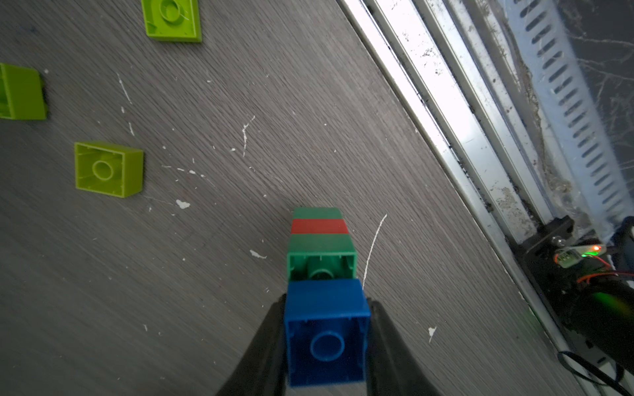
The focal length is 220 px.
The distance between the lens and the blue brick at <326, 339> is 85 mm.
Straight-line distance, the blue brick at <326, 339> to the spot at pixel <305, 94>: 156 mm.
Seen from the camera, of the spot at pixel <69, 185> and the spot at pixel <432, 332> the further one is the spot at pixel <432, 332>.
When the spot at pixel <243, 255> and the spot at pixel <305, 94> are compared by distance to the camera, the closer is the spot at pixel <305, 94>.
Seen from the camera, the spot at pixel <193, 334> lies at a depth of 221 mm.
The spot at pixel <435, 25> sits 170 mm from the camera.
Taking depth into account, the spot at pixel <193, 334> and the spot at pixel <69, 185> are 164 mm apart.
Along the camera's viewing axis, the spot at pixel <560, 148> is 198 mm out.
